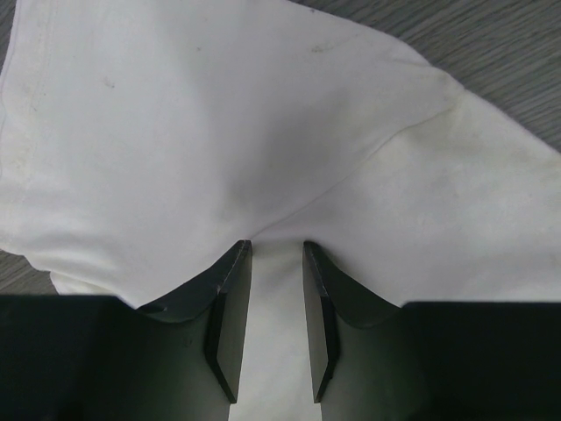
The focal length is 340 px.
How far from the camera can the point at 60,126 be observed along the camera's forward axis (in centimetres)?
17.6

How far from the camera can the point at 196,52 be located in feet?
0.470

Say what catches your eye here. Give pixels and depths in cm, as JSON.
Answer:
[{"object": "white cloth", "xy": [220, 132], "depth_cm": 15.0}]

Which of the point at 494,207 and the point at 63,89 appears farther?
the point at 63,89

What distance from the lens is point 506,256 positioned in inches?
5.06

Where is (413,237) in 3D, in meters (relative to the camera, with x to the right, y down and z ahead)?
(0.053, 0.011, 0.137)

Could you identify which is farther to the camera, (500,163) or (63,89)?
(63,89)

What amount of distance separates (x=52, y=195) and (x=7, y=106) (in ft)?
0.173

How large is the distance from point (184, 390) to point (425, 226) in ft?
0.353

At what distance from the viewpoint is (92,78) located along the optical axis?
0.163 metres

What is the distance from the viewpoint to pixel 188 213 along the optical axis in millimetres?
165

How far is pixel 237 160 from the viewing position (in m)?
0.151

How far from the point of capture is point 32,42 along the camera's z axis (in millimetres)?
169

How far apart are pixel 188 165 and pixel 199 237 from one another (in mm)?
35

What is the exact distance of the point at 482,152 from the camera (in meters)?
0.122

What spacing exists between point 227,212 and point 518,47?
126mm

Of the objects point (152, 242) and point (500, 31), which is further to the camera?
point (152, 242)

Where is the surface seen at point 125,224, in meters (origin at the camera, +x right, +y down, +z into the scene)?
(-0.081, 0.007, 0.178)
